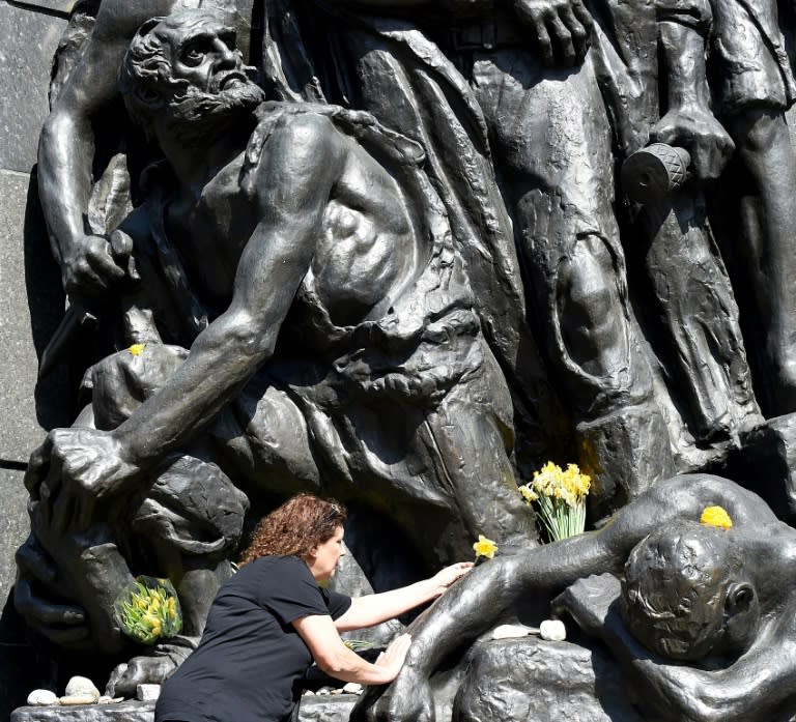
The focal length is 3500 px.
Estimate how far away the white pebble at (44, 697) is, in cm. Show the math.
Endpoints: (26, 700), (59, 700)
Actual size ≈ 12.2 cm
Size in pixels = 59 − 26 = 33 px
Depth = focal length × actual size ÷ size in pixels = 3500 × 12.2 ÷ 33 = 1293.9 cm
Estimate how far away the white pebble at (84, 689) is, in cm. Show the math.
Endpoints: (64, 689), (100, 693)
Actual size ≈ 13.6 cm
Size in pixels = √((100 − 64)² + (693 − 689)²) = 36 px
Depth = focal length × actual size ÷ size in pixels = 3500 × 13.6 ÷ 36 = 1322.2 cm
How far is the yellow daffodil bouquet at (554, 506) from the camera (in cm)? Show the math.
Endpoints: (551, 461), (551, 541)
Actual size ≈ 31.1 cm
Size in pixels = 541 − 461 = 80 px
Depth = focal length × actual size ÷ size in pixels = 3500 × 31.1 ÷ 80 = 1360.6 cm
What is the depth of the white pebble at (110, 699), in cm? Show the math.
Endpoints: (98, 699), (123, 698)
Actual size ≈ 9.4 cm
Size in pixels = √((123 − 98)² + (699 − 698)²) = 25 px
Depth = focal length × actual size ÷ size in pixels = 3500 × 9.4 ÷ 25 = 1316.0 cm
